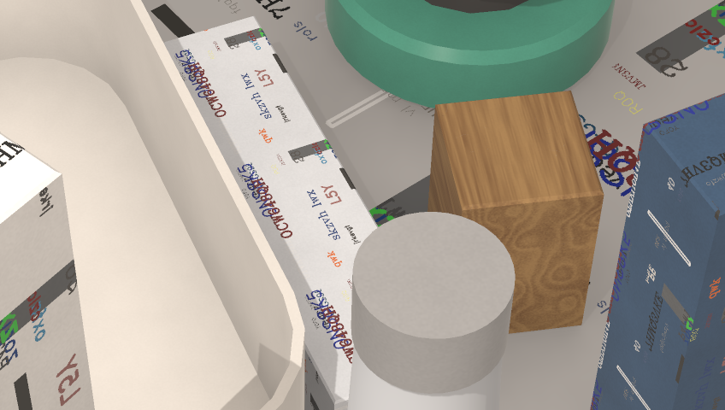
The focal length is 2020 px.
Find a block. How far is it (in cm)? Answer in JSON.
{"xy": [524, 196], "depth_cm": 68.3}
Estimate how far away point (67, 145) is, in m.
0.79
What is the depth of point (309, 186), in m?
0.73
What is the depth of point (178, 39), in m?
0.78
